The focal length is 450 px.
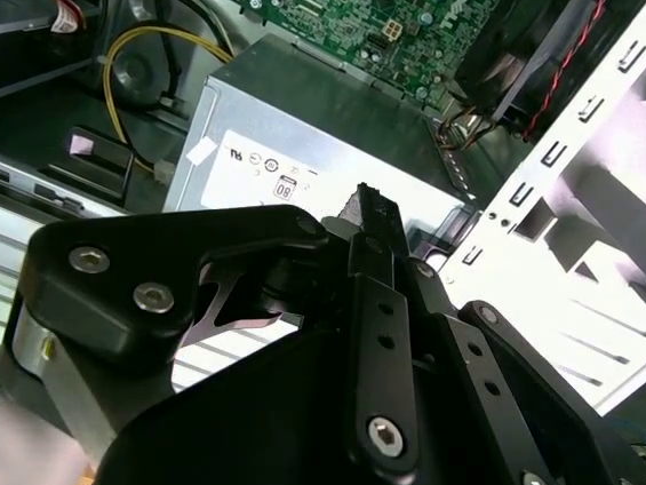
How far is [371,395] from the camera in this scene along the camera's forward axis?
0.068 m

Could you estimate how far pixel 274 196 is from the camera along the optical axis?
0.225 meters

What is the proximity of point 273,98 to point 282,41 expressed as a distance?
0.434ft

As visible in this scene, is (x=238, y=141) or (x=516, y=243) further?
(x=516, y=243)

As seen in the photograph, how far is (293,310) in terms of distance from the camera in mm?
111

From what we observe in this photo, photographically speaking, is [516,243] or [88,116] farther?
[516,243]

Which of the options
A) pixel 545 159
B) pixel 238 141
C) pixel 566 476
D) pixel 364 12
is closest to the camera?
pixel 566 476

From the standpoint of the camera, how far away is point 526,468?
65 mm

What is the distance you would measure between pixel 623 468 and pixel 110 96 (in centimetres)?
31.4

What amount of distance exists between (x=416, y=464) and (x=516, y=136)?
0.217 m

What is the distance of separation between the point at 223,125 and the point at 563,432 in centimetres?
17.7

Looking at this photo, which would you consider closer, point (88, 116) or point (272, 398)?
point (272, 398)

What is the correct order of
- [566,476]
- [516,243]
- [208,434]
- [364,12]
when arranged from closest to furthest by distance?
[208,434] < [566,476] < [364,12] < [516,243]

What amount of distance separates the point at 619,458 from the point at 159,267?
0.090m

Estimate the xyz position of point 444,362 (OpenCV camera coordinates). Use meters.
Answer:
(0.024, 0.024, 0.090)

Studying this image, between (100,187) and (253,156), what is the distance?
0.263 feet

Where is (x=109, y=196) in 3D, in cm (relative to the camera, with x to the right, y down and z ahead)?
(-10.7, -2.3, 22.9)

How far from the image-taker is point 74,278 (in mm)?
71

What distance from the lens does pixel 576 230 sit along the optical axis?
0.377 metres

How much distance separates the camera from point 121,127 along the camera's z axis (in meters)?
0.295

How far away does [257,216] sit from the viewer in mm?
109

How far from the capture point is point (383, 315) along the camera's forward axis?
88 mm

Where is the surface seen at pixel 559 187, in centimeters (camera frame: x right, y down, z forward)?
(19.9, -4.7, 37.2)
